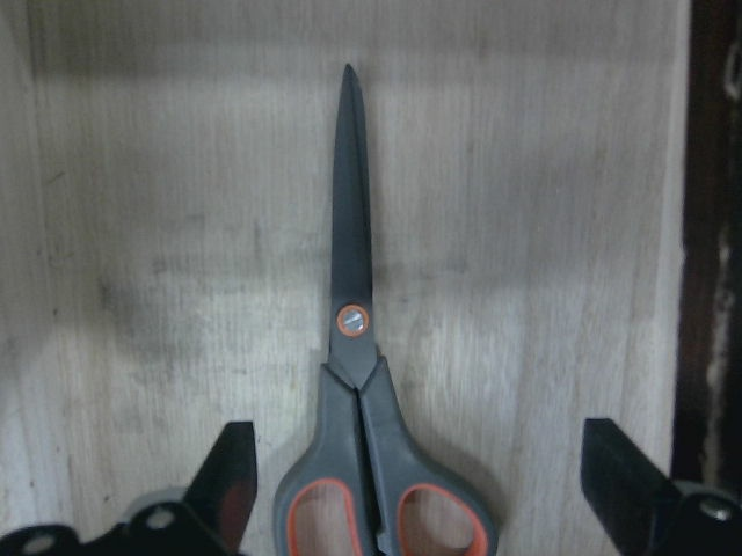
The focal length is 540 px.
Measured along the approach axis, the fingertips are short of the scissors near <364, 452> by 26 mm.
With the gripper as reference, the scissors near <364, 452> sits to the left.
